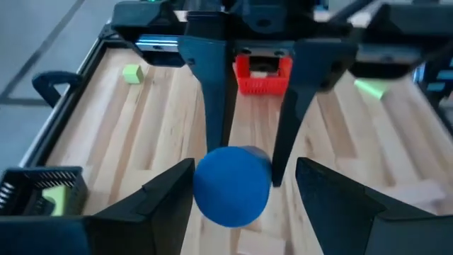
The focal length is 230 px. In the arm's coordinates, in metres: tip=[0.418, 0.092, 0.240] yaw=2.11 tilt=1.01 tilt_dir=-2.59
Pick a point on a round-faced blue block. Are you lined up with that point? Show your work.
Round-faced blue block: at (231, 176)
Going straight down, the gripper lands at: (249, 169)
Gap right in the picture ≈ -0.008 m
Gap up in the picture ≈ -0.010 m
Picture right, in the arm's axes = (cos(yaw), sin(yaw)) = (cos(2.11), sin(2.11)) = (-0.513, 0.858)
Picture up, in the arm's axes = (-sin(yaw), cos(yaw)) = (-0.858, -0.513)
Move = gap right × picture right + gap up × picture up = -0.008 × (-0.513, 0.858) + (-0.010) × (-0.858, -0.513) = (0.013, -0.002) m
New position = tip + move = (0.418, 0.092) + (0.013, -0.002) = (0.431, 0.090) m
Length of the move = √(0.013² + (-0.002)²) = 0.013 m
Lined up (within 0.02 m)? 0.013 < 0.02, so yes
